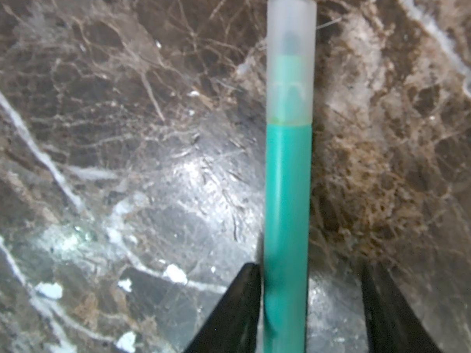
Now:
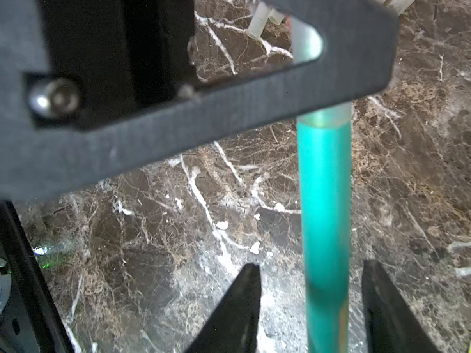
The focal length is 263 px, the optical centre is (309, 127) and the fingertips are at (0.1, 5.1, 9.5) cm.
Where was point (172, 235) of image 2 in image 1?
out of view
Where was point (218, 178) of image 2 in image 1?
[22, 189]
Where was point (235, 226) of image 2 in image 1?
[78, 296]
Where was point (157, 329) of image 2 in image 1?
out of view
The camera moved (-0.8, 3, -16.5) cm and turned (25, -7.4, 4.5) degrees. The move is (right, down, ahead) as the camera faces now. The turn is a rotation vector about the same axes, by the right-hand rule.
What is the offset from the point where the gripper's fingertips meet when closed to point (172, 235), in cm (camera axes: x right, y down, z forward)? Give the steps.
Match in image 1: out of view, so can't triangulate
Estimated depth ≈ 25.9 cm
Right of the camera ≈ -13.5 cm
Down from the camera ≈ 10.0 cm
From the fingertips = (right, down, depth) − fingertips = (-13.5, 10.0, 25.9) − (0.1, 5.1, 9.5) = (-13.6, 4.9, 16.4) cm
Between the fingers? no
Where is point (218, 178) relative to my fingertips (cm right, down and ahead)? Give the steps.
Match in image 1: (22, 189)
Lens distortion: small
Corrected for the turn = (22, 189) rotated by (-25, 7.4, -4.5) degrees = (43, 340)
Parallax in x = 43 − 218 = -175 px
Pixels from centre = 43 − 309 = -266 px
Depth = (focal length × move right − pixels from centre × move ahead) ÷ parallax = (263 × (-0.8) − (-266) × (-16.5)) ÷ (-175) = (-210.4 − 4389) ÷ (-175) = -4599.4 ÷ (-175) = 26.3 cm
Right of the camera ≈ -9.2 cm
Down from the camera ≈ 4.8 cm
From the fingertips = (right, down, depth) − fingertips = (-9.2, 4.8, 26.3) − (0.1, 5.1, 9.5) = (-9.3, -0.3, 16.8) cm
Between the fingers? no
